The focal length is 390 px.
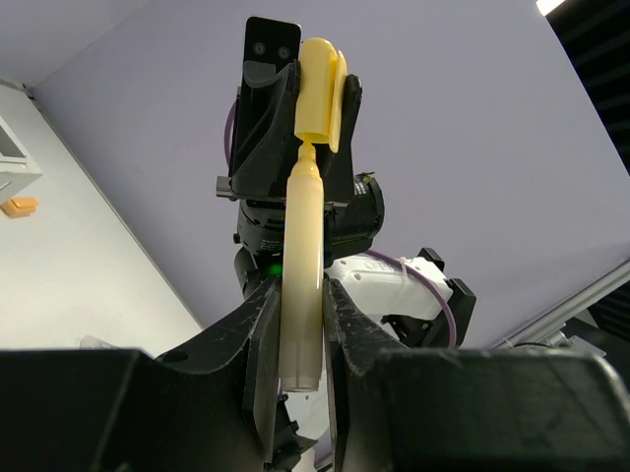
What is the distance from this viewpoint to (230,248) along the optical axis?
823 millimetres

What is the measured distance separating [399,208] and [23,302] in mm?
644

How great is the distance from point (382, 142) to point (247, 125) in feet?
1.964

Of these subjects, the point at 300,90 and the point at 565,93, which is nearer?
the point at 300,90

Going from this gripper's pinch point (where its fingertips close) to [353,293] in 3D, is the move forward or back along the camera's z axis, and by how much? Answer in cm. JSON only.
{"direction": "forward", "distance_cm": 24.3}

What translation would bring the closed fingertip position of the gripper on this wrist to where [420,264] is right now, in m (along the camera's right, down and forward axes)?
(0.127, 0.011, 0.306)

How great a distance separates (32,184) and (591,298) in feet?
3.498

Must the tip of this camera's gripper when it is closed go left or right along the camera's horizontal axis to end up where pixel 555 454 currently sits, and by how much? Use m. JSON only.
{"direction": "right", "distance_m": 0.024}

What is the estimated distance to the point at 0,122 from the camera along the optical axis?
0.376 m

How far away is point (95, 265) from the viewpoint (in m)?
0.595

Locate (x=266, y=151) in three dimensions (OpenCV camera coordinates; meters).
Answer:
(-0.025, -0.043, 0.184)

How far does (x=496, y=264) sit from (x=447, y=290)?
1.458 ft

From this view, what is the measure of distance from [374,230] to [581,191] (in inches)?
26.99

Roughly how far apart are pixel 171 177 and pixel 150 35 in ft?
0.936

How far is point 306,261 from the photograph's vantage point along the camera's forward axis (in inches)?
5.30

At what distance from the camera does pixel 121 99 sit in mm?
786

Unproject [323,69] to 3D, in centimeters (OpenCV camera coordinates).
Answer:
(0.2, -6.8, 15.2)

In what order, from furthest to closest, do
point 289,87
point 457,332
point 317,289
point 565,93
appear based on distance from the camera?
point 565,93, point 457,332, point 289,87, point 317,289

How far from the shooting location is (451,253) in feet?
2.685

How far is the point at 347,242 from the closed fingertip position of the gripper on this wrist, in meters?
0.200

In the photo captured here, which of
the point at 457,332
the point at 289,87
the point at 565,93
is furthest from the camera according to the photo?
the point at 565,93

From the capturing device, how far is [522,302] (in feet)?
2.728

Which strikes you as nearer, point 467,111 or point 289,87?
point 289,87

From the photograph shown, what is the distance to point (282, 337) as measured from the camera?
3.78 inches

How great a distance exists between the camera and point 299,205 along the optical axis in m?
0.142

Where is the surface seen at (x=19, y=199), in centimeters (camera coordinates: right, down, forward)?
(-40.1, -5.7, 51.2)
